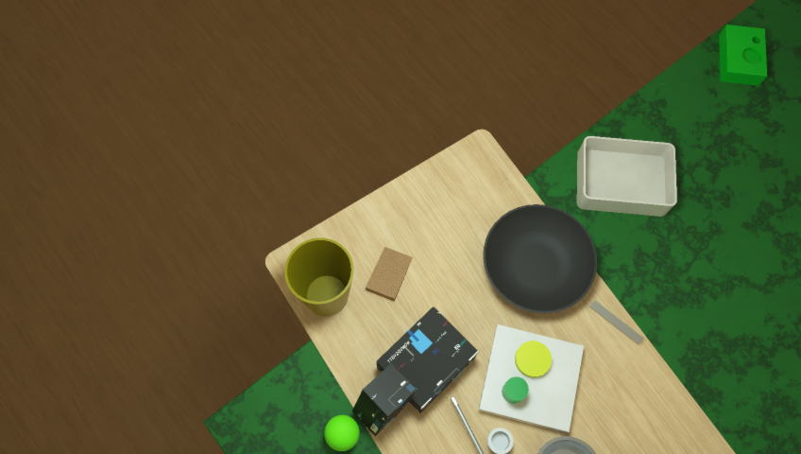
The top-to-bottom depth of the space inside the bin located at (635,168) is 3.6 cm.
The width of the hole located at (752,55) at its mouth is 2.8 cm.
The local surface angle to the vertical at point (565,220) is 28°.
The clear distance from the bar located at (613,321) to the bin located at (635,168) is 13.0 cm.
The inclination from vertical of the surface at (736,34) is 90°.
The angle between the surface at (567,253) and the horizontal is 32°.
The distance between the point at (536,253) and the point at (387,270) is 20.4 cm.
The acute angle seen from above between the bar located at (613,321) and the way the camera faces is 52°.
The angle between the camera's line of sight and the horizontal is 70°.
